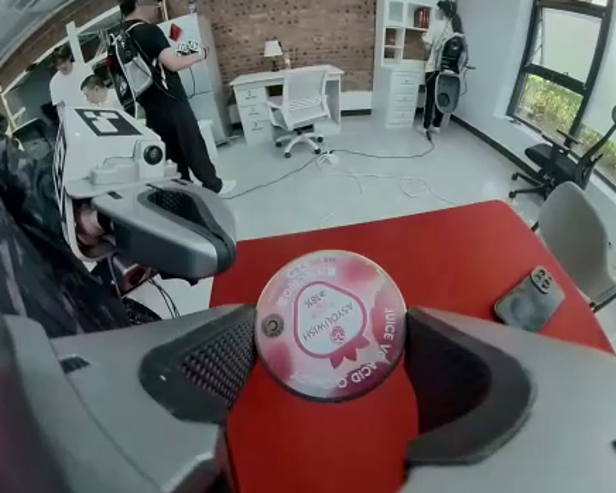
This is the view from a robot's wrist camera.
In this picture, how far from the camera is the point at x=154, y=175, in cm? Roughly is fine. From the lens, the point at x=154, y=175 is about 16 cm away.
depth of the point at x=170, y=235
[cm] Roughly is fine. Measured from the camera, the point at x=170, y=235 is 11 cm away.
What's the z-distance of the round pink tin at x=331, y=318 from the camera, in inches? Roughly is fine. Along the camera's viewing axis, the round pink tin at x=331, y=318 is 3 in out.
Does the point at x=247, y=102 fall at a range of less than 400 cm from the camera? Yep
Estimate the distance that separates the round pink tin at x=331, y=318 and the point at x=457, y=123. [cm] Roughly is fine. The straight-line distance between the round pink tin at x=331, y=318 and the point at x=457, y=123 is 370 cm.
